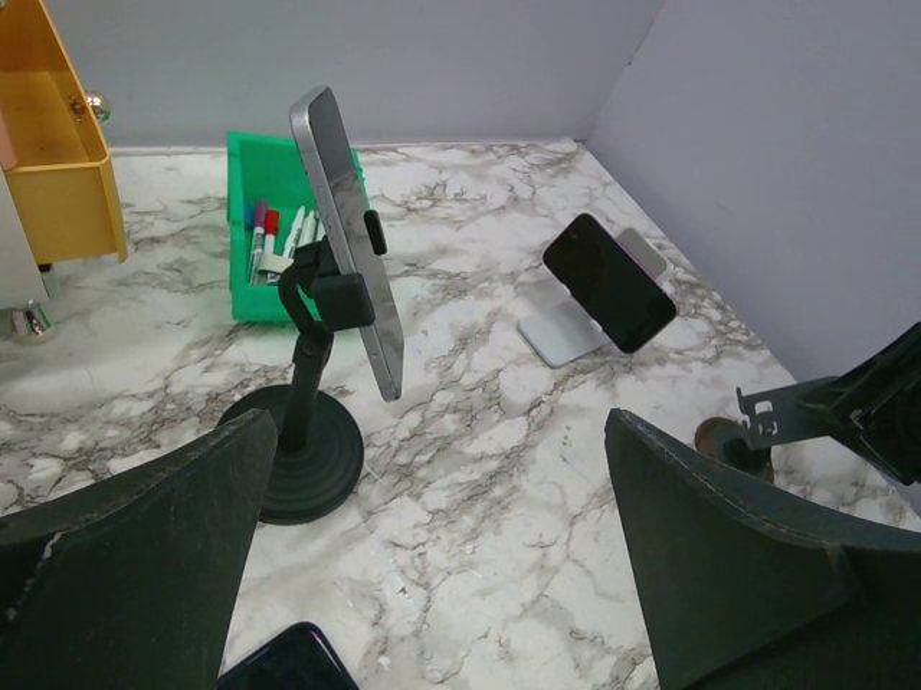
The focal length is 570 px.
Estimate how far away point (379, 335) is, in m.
0.264
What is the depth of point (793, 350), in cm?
75.0
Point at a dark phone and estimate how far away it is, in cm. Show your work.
Pixel: (606, 281)
Edge pixels: (562, 232), (654, 334)
Apparent size = sqrt((654 - 562)^2 + (334 - 232)^2) = 137 px
Physical size ≈ 14.3 cm
Depth = focal length * physical size / apparent size = 570 * 14.3 / 137 = 59.5 cm
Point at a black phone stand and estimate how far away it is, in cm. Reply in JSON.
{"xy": [321, 446], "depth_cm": 42.7}
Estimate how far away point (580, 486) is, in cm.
50.8
